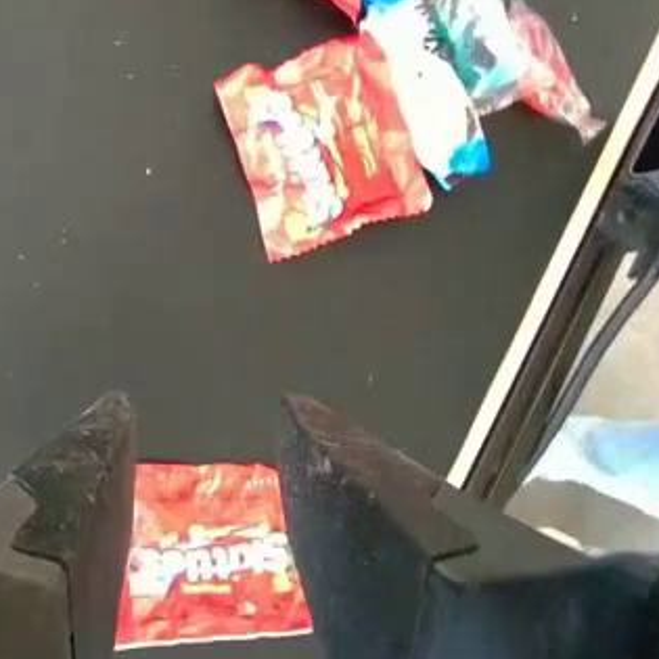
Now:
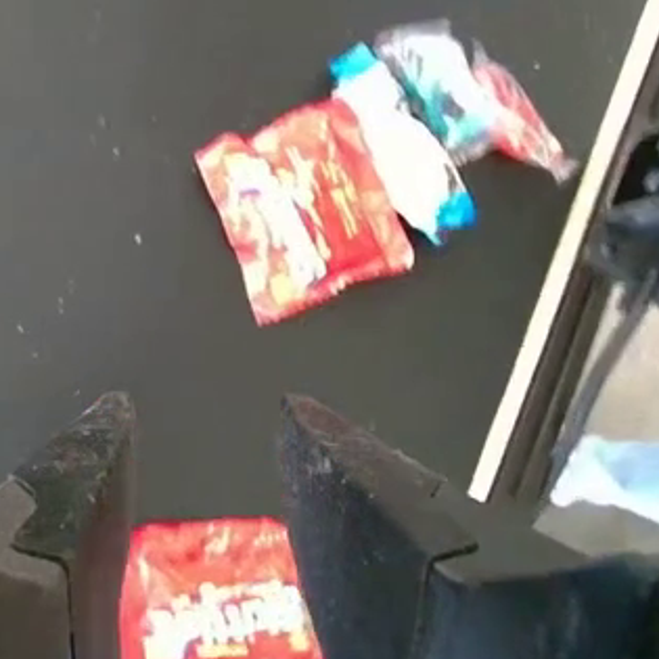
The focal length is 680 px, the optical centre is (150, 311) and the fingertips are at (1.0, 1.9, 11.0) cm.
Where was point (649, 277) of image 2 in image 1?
out of view
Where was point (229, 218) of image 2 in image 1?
[246, 151]
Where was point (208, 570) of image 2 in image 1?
[197, 510]
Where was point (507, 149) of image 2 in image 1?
[534, 103]
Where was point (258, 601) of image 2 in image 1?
[245, 544]
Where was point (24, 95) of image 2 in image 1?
[40, 6]
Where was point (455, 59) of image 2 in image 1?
[491, 5]
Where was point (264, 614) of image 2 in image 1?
[250, 555]
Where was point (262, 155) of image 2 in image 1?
[284, 89]
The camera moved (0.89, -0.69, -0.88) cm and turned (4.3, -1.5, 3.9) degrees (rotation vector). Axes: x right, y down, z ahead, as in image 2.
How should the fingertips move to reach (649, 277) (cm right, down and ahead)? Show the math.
In image 1: out of view, so can't triangulate
Depth ≈ 27.8 cm
Right of the camera ≈ 20.7 cm
Down from the camera ≈ -1.4 cm
From the fingertips = (right, down, depth) - fingertips = (20.7, -1.4, 27.8) - (1.0, 1.9, 11.0) = (19.7, -3.3, 16.8) cm
Between the fingers? no
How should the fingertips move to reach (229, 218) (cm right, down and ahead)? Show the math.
In image 1: (246, 151)
Lens distortion: small
Corrected for the turn = (246, 151) rotated by (-4.3, 1.5, -3.9) degrees = (253, 197)
Parallax in x = 253 - 229 = 24 px
Pixels from centre = 253 - 150 = 103 px
Depth = (focal length * move right - pixels from centre * move ahead) / parallax = (680 * 0.89 - 103 * (-0.88)) / 24 = (605.2 - (-90.64)) / 24 = 695.84 / 24 = 29.0 cm
Right of the camera = (x - centre x) * depth / focal length = (229 - 150) * 29.0 / 680 = 3.4 cm
Down from the camera = (y - centre y) * depth / focal length = (218 - 311) * 29.0 / 680 = -4.0 cm
From the fingertips = (right, down, depth) - fingertips = (3.4, -4.0, 29.0) - (1.0, 1.9, 11.0) = (2.4, -5.9, 18.0) cm
Between the fingers? no
